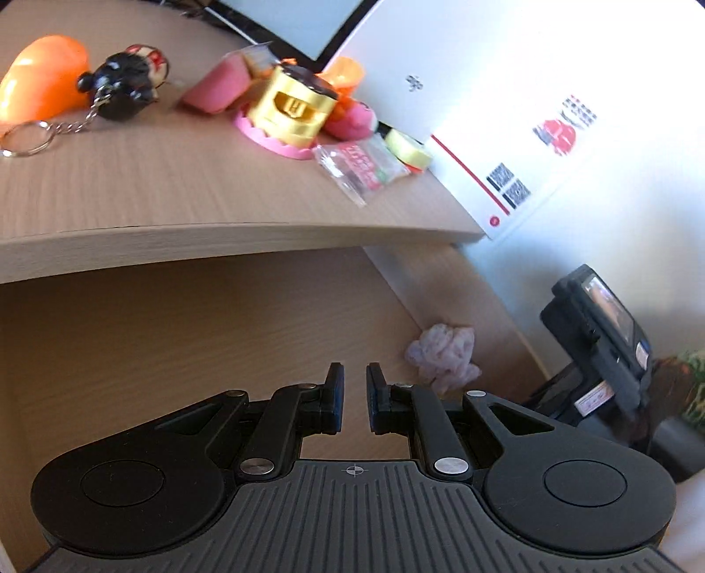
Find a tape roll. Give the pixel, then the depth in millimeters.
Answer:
[407,150], 294 millimeters

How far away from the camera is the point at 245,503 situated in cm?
5.0

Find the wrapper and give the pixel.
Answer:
(445, 353)

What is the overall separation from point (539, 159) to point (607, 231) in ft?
0.358

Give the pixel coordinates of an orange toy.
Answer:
(38, 79)

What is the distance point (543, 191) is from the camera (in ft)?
1.022

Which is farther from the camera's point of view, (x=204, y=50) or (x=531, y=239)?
(x=531, y=239)

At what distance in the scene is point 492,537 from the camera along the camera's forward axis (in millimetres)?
40

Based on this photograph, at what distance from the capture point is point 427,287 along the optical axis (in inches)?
14.42

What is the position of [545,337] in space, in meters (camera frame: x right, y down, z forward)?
(0.220, 0.050, 0.336)

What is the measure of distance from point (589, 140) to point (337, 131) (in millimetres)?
277

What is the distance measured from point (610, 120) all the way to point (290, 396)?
39.9cm

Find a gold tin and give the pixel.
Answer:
(294, 106)

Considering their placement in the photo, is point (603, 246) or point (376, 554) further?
point (603, 246)

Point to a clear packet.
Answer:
(358, 166)

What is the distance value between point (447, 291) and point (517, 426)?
29.1 centimetres

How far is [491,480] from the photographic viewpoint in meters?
0.054

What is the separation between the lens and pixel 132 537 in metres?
0.034

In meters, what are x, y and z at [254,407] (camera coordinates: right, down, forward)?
(-0.028, 0.032, 0.088)

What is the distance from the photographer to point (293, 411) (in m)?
0.086

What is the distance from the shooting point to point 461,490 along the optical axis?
0.053m

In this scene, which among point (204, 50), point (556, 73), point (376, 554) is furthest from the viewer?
point (556, 73)
